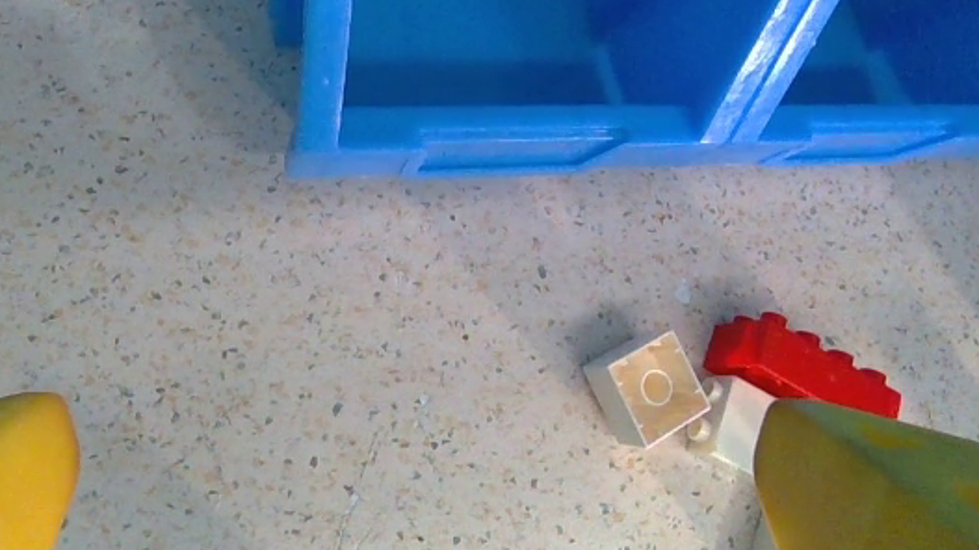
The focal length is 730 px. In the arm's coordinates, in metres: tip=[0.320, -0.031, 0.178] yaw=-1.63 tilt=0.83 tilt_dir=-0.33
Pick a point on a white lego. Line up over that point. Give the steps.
White lego: pixel (645, 381)
Where the gripper would land: (281, 420)
Error right in the image ~ 0.128 m
Error up in the image ~ 0.014 m
Image right, in the arm's axes = (cos(yaw), sin(yaw)) = (cos(-1.63), sin(-1.63)) = (-0.059, -0.998)
Image up, in the arm's axes = (-sin(yaw), cos(yaw)) = (0.998, -0.059)
Move = error right * image right + error up * image up = 0.128 * (-0.059, -0.998) + 0.014 * (0.998, -0.059) = (0.006, -0.129) m
Goal = tip + move = (0.320, -0.031) + (0.006, -0.129) = (0.326, -0.160) m
Length of the move = sqrt(0.006**2 + (-0.129)**2) = 0.129 m
Lined up before the move (within 0.02 m)? 0.129 >= 0.02, so no
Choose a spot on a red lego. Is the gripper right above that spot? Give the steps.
Red lego: pixel (784, 363)
Where the gripper would land: (281, 420)
Error right in the image ~ 0.181 m
Error up in the image ~ 0.021 m
Image right, in the arm's axes = (cos(yaw), sin(yaw)) = (cos(-1.63), sin(-1.63)) = (-0.059, -0.998)
Image up, in the arm's axes = (-sin(yaw), cos(yaw)) = (0.998, -0.059)
Move = error right * image right + error up * image up = 0.181 * (-0.059, -0.998) + 0.021 * (0.998, -0.059) = (0.010, -0.182) m
Goal = tip + move = (0.320, -0.031) + (0.010, -0.182) = (0.330, -0.213) m
Length of the move = sqrt(0.010**2 + (-0.182)**2) = 0.182 m
Lined up (within 0.02 m)? 0.182 >= 0.02, so no
